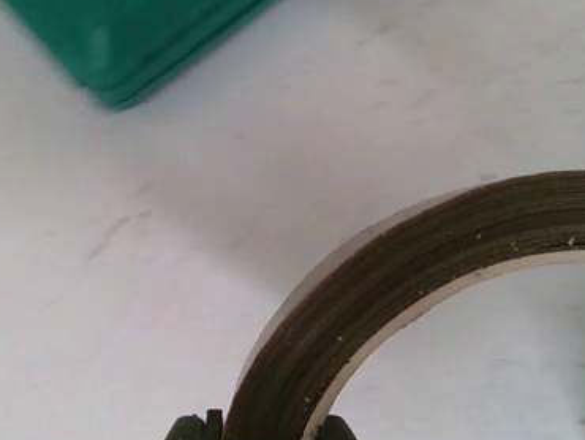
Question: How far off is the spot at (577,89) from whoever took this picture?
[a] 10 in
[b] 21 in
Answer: [a]

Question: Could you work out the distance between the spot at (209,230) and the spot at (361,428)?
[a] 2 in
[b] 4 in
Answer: [b]

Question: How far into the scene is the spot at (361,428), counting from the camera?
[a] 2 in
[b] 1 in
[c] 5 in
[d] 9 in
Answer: [d]

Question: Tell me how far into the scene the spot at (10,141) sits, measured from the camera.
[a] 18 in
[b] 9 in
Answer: [b]

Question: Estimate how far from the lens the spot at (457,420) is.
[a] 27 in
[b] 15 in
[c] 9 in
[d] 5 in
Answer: [c]

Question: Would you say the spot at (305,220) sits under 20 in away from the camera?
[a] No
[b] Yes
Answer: [b]

